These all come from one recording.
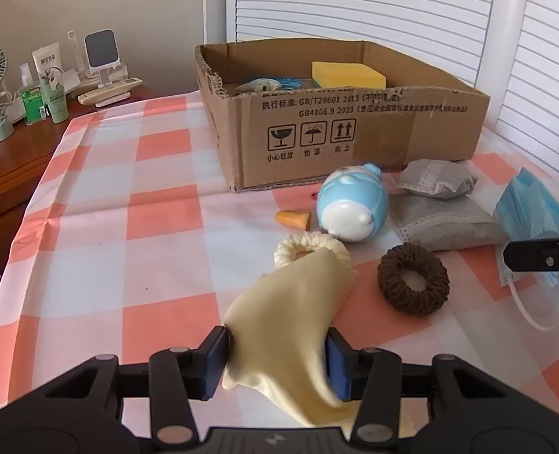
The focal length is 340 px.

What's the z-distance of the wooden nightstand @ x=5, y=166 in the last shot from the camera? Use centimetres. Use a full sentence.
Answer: The distance from the camera to the wooden nightstand @ x=5, y=166 in the last shot is 40.8 centimeters.
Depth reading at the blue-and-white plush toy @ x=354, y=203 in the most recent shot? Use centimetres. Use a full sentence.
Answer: The blue-and-white plush toy @ x=354, y=203 in the most recent shot appears at a camera distance of 19.0 centimeters.
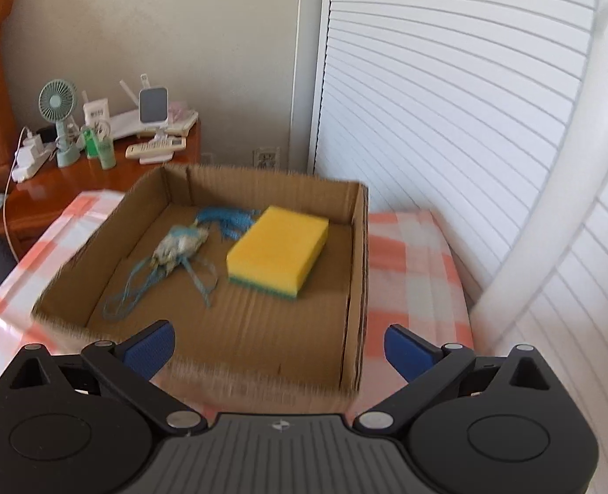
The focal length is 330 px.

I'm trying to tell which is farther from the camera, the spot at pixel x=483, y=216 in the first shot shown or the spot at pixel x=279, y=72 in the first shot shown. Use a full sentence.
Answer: Of the spot at pixel x=483, y=216 in the first shot shown and the spot at pixel x=279, y=72 in the first shot shown, the one sitting further away is the spot at pixel x=279, y=72 in the first shot shown.
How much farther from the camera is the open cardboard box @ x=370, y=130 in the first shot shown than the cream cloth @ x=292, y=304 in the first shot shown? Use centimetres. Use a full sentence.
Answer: Depth-wise, the open cardboard box @ x=370, y=130 in the first shot shown exceeds the cream cloth @ x=292, y=304 in the first shot shown by 11.0 centimeters.
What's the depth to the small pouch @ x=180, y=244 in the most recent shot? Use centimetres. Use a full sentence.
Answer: In camera coordinates, the small pouch @ x=180, y=244 in the most recent shot has a depth of 30.9 centimeters.
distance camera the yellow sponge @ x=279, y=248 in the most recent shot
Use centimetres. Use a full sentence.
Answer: In camera coordinates, the yellow sponge @ x=279, y=248 in the most recent shot has a depth of 30.2 centimeters.
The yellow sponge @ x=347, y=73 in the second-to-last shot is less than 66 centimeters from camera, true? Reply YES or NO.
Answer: YES
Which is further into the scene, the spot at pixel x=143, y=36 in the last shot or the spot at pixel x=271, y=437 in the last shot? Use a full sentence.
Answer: Comparing how far the spot at pixel x=143, y=36 in the last shot and the spot at pixel x=271, y=437 in the last shot are from the camera, the farther is the spot at pixel x=143, y=36 in the last shot.
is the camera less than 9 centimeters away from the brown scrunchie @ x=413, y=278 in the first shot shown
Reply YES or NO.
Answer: NO
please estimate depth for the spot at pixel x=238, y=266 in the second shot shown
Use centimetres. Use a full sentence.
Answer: The camera is separated from the spot at pixel x=238, y=266 in the second shot shown by 29.2 centimeters.
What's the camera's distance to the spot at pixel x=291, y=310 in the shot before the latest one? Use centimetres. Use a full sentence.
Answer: The spot at pixel x=291, y=310 in the shot before the latest one has a depth from the camera of 13.4 centimeters.
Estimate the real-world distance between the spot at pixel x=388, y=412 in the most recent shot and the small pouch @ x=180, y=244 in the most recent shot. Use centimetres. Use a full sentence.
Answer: The spot at pixel x=388, y=412 in the most recent shot and the small pouch @ x=180, y=244 in the most recent shot sit about 28.4 centimeters from each other.
